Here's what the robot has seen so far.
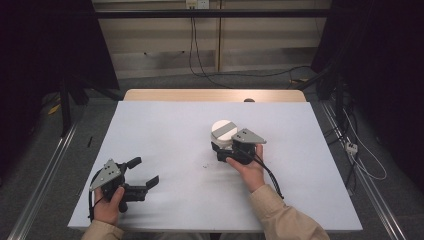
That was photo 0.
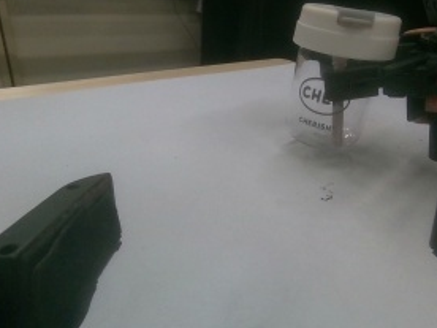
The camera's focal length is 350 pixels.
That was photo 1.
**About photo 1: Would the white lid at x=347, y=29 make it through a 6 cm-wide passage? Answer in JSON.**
{"result": true}

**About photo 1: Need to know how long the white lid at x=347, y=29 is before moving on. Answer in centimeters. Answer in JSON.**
{"result_cm": 7.6}

